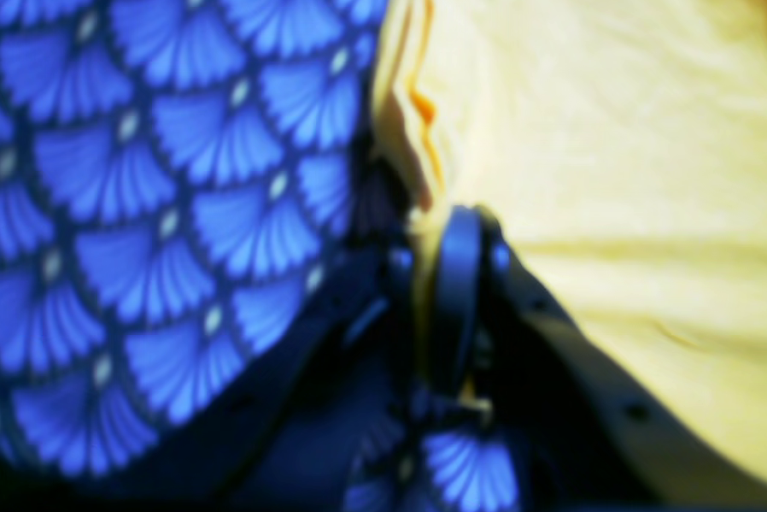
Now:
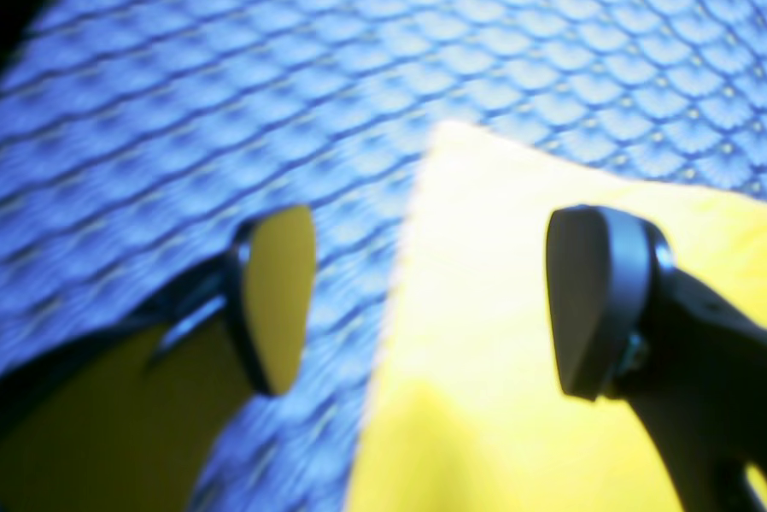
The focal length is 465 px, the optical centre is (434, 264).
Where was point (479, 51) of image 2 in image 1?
out of view
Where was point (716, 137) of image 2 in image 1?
out of view
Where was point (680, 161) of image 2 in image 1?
out of view
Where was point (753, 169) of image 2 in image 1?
out of view
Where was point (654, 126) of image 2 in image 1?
out of view
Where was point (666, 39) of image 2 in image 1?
out of view
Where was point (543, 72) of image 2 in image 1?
out of view
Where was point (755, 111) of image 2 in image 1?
out of view
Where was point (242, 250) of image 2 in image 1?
moved
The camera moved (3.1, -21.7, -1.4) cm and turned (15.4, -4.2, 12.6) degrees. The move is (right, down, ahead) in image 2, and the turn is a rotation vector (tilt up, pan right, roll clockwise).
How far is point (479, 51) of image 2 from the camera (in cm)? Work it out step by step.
Match in image 1: out of view, so can't triangulate
Depth by eye ≈ 27.0 cm
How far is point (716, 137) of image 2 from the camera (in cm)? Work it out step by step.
Match in image 1: out of view, so can't triangulate
Depth by eye ≈ 25.6 cm
